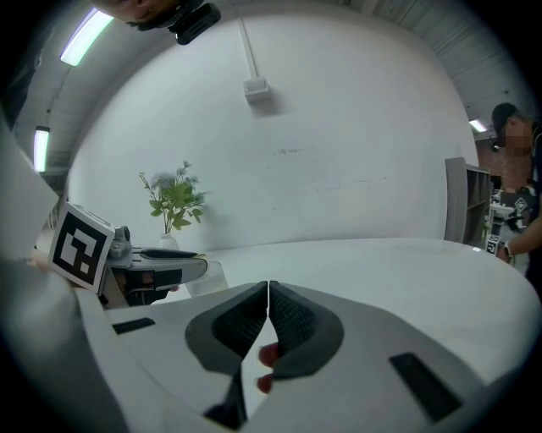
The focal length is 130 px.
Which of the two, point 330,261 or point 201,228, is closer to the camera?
point 330,261

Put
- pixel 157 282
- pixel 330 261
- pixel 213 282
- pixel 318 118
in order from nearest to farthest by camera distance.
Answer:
1. pixel 157 282
2. pixel 213 282
3. pixel 330 261
4. pixel 318 118

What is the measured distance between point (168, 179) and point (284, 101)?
0.444 metres

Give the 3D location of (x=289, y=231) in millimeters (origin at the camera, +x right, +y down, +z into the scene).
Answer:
(62, 49, 437)

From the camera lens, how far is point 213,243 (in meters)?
0.470

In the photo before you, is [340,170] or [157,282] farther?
[340,170]

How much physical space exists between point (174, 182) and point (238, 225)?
247 mm

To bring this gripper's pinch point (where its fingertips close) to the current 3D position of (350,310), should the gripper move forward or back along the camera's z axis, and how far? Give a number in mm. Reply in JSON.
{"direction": "back", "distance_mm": 50}

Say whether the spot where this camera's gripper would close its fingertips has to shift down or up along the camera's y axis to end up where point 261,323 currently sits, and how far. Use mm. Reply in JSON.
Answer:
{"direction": "down", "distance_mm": 38}

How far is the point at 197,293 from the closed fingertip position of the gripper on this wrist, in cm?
11.5

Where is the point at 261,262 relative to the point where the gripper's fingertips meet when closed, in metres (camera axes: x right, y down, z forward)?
(-0.021, 0.074, 0.240)

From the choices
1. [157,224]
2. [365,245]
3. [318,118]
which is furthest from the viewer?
[157,224]

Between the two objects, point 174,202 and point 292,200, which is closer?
point 174,202

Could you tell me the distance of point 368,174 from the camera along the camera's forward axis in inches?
14.81

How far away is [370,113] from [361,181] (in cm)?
27.8

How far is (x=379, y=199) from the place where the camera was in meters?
0.386

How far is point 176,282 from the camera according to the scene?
0.415ft

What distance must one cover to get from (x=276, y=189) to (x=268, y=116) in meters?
0.261

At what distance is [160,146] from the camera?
41.8 centimetres

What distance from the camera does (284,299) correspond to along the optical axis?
7.8 centimetres

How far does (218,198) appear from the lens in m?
0.438

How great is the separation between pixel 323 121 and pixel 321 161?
148 millimetres

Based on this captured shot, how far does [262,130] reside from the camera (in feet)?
1.259

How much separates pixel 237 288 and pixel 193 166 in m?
0.493

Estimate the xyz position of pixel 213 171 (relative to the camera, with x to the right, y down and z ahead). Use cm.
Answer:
(-20.4, -16.4, 42.1)

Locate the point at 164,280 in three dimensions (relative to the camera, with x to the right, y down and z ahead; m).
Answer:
(-0.124, 0.074, 0.115)

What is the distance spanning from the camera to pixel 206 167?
42.1 cm
